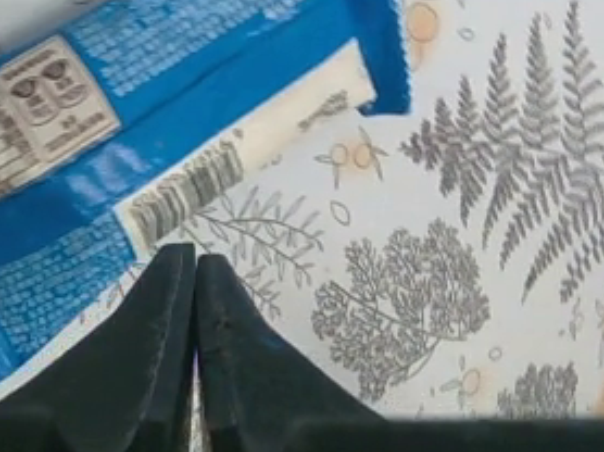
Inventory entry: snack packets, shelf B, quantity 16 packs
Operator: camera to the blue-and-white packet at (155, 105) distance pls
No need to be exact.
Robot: ~0.18 m.
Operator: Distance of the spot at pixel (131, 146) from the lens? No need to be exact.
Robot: ~0.17 m.
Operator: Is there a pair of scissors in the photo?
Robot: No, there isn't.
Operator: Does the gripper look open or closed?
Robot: Closed, or very nearly
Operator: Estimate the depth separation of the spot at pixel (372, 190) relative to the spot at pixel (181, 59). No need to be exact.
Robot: ~0.08 m.
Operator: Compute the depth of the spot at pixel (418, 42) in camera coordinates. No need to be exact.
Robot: ~0.25 m.
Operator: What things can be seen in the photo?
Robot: A blue packet, dark gripper fingers and a plant-patterned surface
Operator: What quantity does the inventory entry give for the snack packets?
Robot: The entry gives a quantity of 16 packs.
